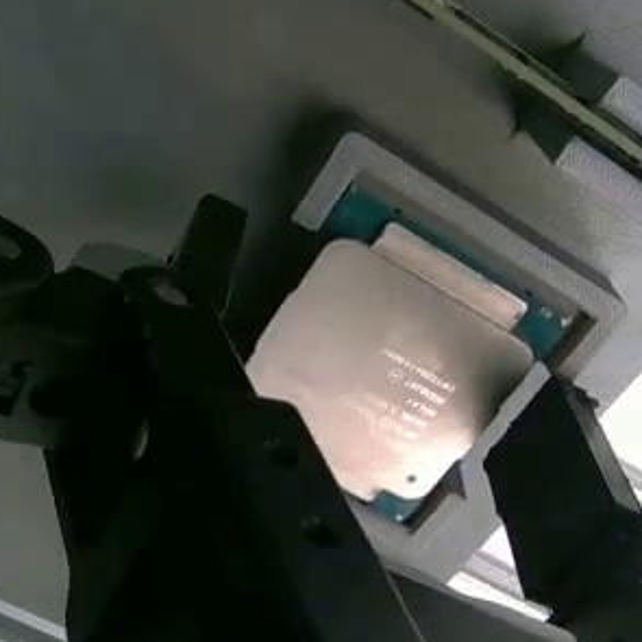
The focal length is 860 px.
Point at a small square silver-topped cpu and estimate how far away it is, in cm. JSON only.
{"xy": [399, 368], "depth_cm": 14.9}
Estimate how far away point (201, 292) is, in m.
0.12
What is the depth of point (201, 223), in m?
0.13
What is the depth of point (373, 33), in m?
0.14
